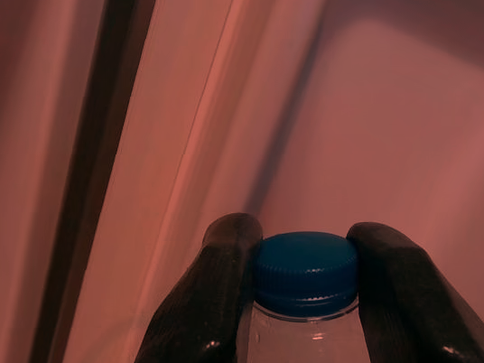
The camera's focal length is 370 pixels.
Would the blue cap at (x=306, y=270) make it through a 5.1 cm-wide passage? yes
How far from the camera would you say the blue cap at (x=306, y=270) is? 8.2 cm
